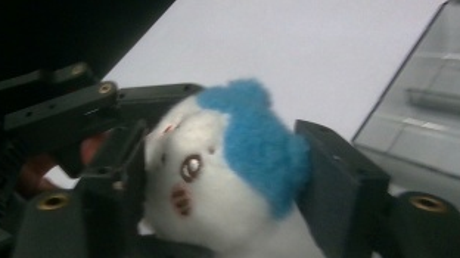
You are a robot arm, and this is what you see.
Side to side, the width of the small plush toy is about 4.8 cm.
